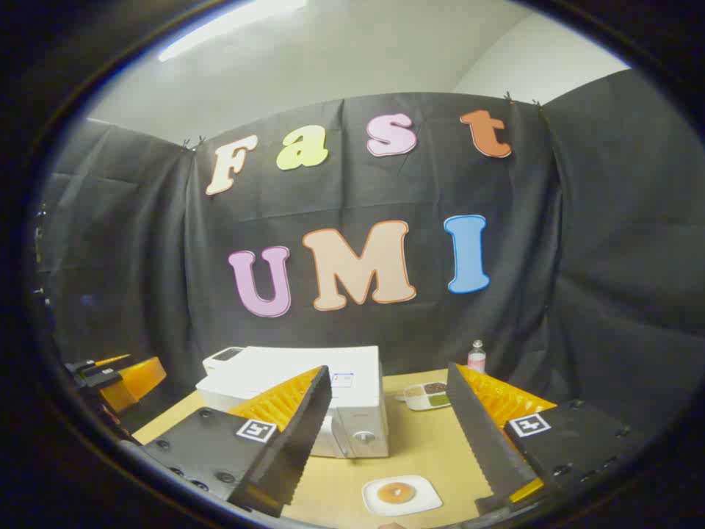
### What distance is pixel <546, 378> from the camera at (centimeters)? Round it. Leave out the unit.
63

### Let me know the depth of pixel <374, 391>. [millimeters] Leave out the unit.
387

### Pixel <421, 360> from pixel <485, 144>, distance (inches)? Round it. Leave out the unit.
39

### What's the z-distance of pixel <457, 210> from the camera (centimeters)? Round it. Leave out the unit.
73

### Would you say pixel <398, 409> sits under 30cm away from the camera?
No.

